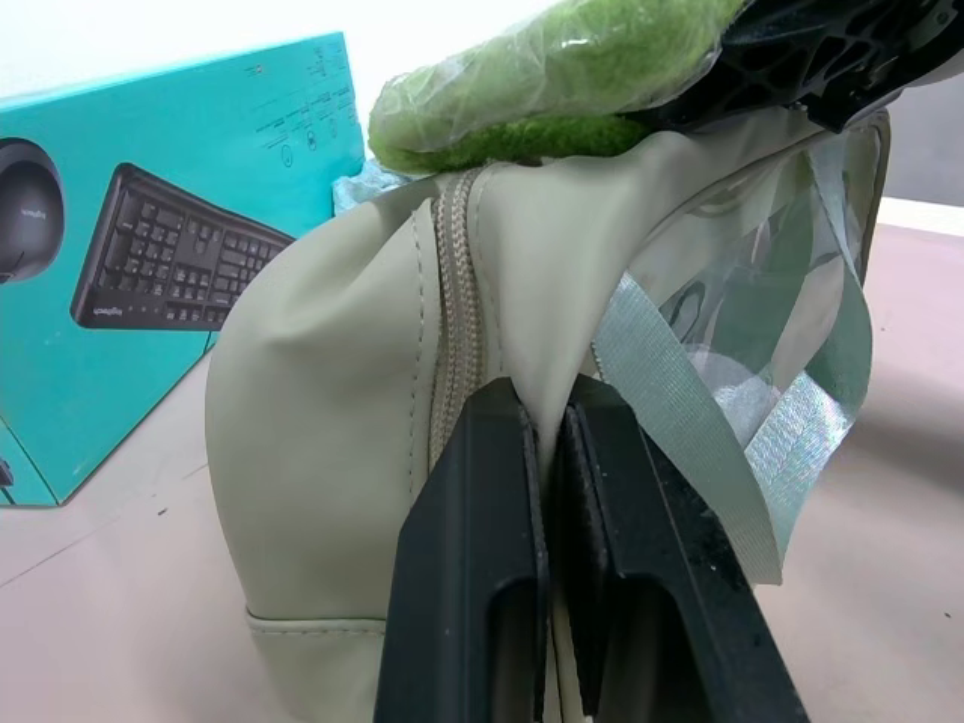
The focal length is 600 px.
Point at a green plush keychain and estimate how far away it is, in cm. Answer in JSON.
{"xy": [539, 91], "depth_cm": 9.1}
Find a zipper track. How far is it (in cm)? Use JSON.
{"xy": [460, 375], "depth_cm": 10.2}
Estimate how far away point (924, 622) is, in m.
0.200
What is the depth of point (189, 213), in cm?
33.7
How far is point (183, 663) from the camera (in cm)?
19.6
